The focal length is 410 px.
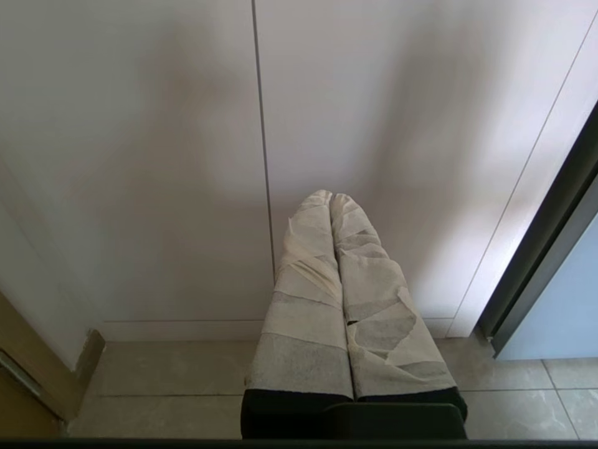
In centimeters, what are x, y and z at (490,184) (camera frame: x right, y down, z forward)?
(34.8, -7.3, 75.1)

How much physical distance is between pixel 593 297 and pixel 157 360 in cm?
104.6

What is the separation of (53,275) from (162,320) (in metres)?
0.278

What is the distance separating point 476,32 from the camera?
55.3 cm

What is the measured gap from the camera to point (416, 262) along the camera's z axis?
90.2 cm

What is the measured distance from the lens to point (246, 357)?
107.8cm

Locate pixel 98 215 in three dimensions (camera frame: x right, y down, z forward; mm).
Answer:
(-378, -17, 759)

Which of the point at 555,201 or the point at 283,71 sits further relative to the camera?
the point at 555,201

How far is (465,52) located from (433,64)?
1.70 inches

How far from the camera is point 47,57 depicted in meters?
0.548

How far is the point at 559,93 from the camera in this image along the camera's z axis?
24.72 inches

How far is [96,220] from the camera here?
2.524ft

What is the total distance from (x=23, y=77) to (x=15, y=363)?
1.687 feet

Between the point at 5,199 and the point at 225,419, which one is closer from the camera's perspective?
the point at 5,199

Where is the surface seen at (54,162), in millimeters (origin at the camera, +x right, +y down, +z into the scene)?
(-406, -103, 670)

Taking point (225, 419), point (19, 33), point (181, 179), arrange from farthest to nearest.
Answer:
point (225, 419)
point (181, 179)
point (19, 33)

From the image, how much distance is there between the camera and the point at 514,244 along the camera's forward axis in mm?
869

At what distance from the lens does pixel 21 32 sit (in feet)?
1.721

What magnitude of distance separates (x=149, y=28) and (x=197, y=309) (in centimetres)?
66.5

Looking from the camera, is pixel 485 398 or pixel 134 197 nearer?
pixel 134 197

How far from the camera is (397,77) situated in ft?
1.961

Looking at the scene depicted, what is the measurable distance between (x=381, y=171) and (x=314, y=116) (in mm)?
163

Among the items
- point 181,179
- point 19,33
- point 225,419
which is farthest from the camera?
point 225,419
